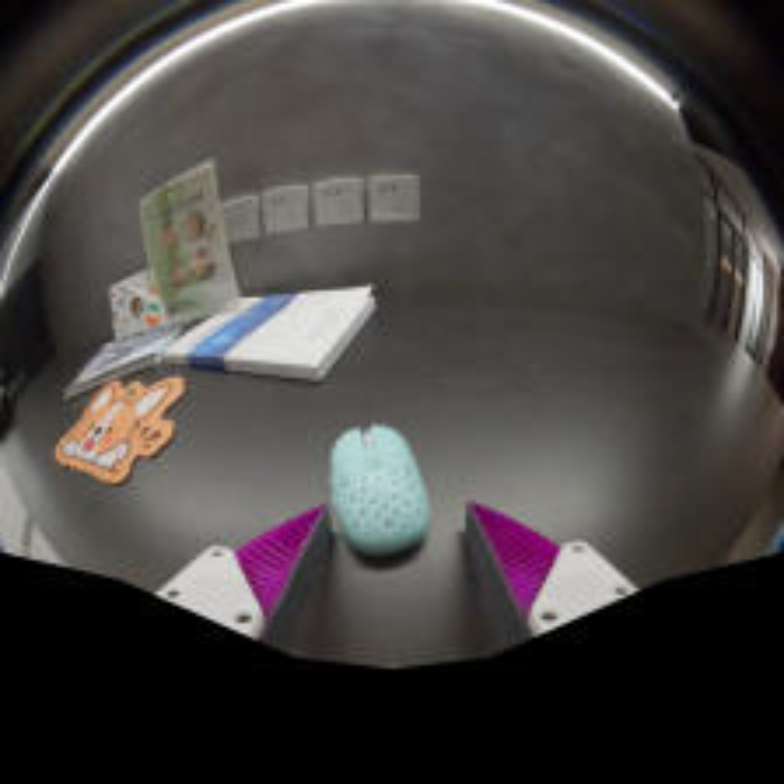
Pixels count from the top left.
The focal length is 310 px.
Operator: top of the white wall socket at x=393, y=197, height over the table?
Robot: 0.229 meters.
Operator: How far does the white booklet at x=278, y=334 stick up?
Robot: 0.034 meters.
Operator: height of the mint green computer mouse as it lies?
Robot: 0.034 meters.
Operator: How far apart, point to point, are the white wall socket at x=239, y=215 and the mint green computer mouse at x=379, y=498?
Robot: 0.581 meters.
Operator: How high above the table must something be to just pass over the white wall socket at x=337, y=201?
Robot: 0.229 meters.
